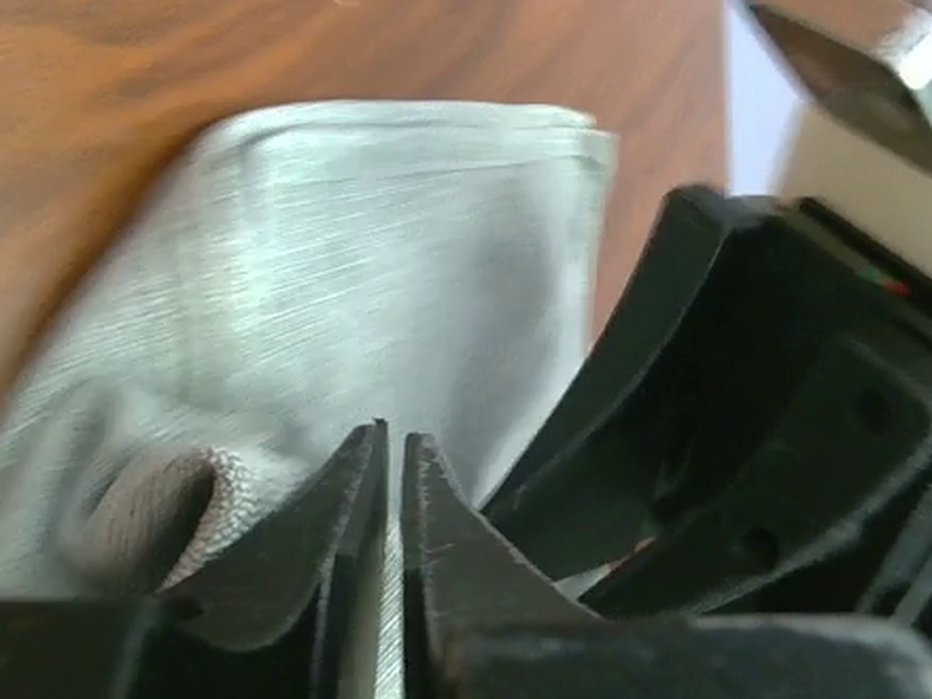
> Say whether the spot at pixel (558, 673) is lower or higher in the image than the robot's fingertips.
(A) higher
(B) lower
(B)
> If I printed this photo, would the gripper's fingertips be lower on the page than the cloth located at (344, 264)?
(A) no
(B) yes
(B)
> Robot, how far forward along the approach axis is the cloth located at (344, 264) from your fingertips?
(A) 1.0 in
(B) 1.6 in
(B)
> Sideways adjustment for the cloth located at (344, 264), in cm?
Left: 1.1 cm.
